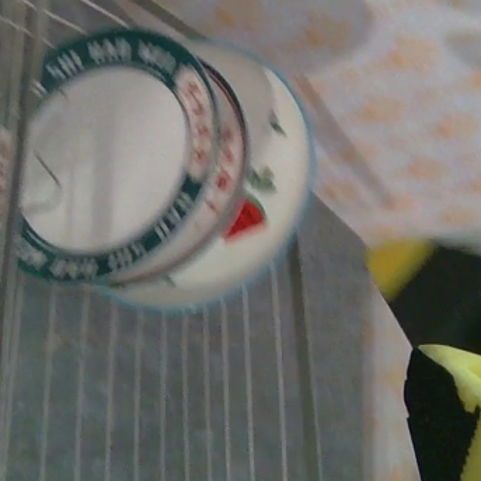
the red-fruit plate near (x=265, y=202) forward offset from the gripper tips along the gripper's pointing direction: 27 cm.
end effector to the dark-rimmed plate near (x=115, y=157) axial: 27 cm.
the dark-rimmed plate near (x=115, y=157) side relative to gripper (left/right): Left.
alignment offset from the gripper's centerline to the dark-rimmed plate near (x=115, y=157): Left: 5 cm, down: 8 cm.
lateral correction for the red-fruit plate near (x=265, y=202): Right.
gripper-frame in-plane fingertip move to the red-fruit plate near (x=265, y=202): Right: 5 cm, down: 11 cm.
